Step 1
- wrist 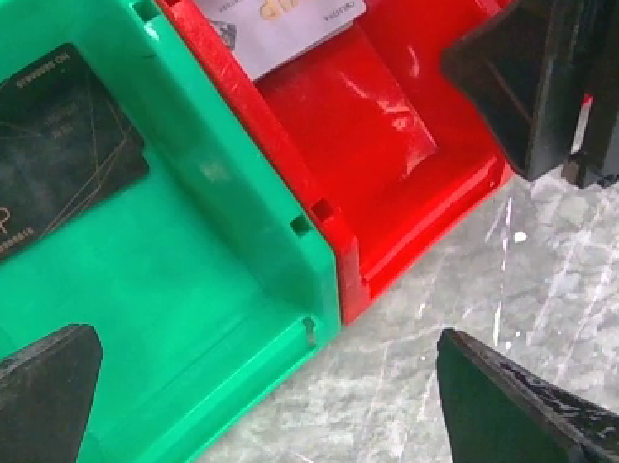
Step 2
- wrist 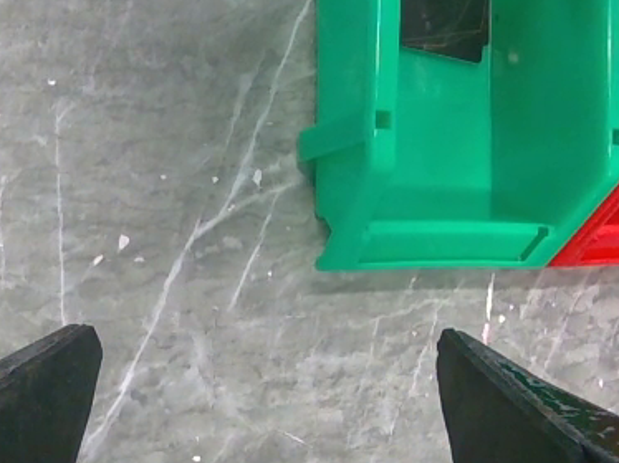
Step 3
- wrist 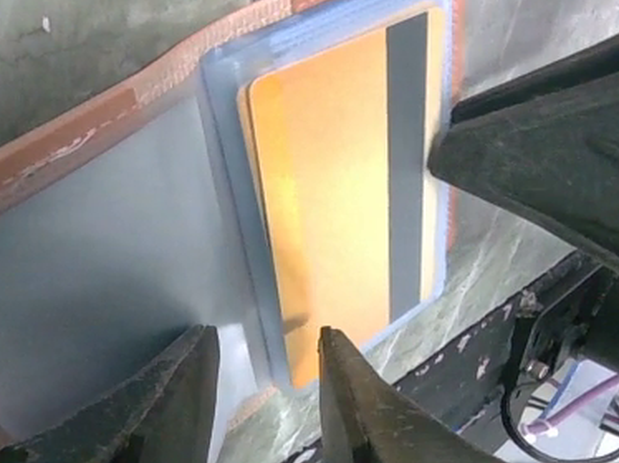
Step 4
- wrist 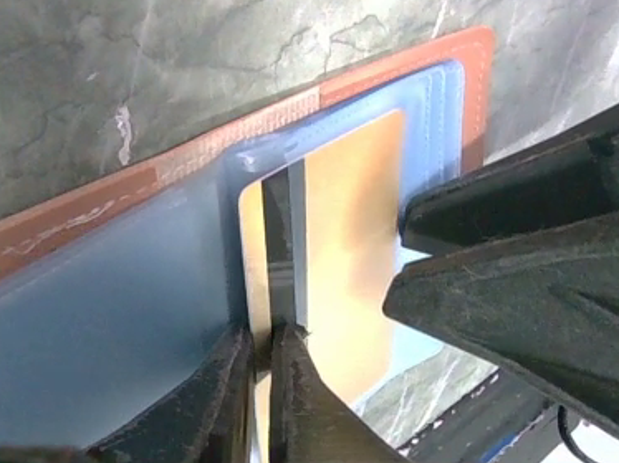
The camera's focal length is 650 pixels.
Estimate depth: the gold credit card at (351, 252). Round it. 16 centimeters.
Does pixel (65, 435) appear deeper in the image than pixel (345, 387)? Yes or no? No
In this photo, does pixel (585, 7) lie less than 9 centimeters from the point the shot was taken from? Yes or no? No
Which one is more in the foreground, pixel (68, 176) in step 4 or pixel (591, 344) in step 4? It's pixel (68, 176) in step 4.
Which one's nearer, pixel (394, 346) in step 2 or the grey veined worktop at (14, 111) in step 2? The grey veined worktop at (14, 111) in step 2, it seems.
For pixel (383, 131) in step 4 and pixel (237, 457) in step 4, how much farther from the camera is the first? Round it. Roughly 6 centimeters farther from the camera.
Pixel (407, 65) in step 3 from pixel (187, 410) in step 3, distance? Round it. That's roughly 9 centimeters.
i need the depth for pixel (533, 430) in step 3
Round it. Roughly 44 centimeters from the viewpoint.
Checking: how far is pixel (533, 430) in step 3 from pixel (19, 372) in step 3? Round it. Roughly 40 centimeters.
